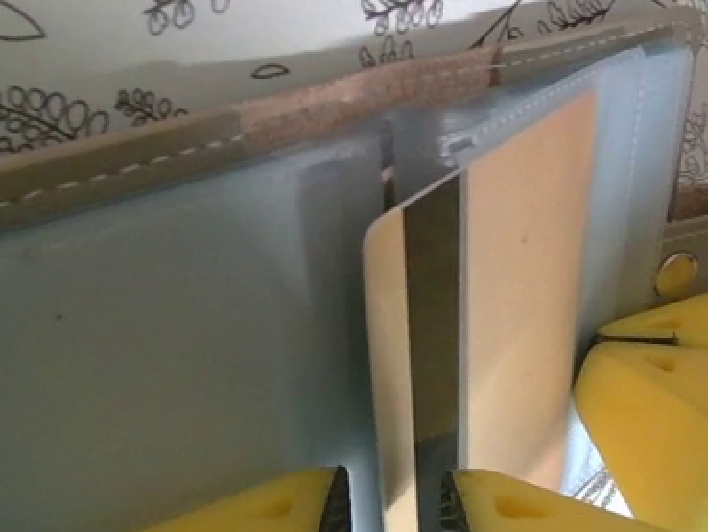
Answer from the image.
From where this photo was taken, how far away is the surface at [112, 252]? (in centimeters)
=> 6.9 centimeters
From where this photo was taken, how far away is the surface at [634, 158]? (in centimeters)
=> 12.5 centimeters
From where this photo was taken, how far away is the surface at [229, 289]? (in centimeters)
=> 7.9 centimeters
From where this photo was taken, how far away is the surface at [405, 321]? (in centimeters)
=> 9.5 centimeters
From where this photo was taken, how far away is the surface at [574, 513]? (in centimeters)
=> 7.5 centimeters
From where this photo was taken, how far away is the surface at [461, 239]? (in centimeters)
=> 9.4 centimeters
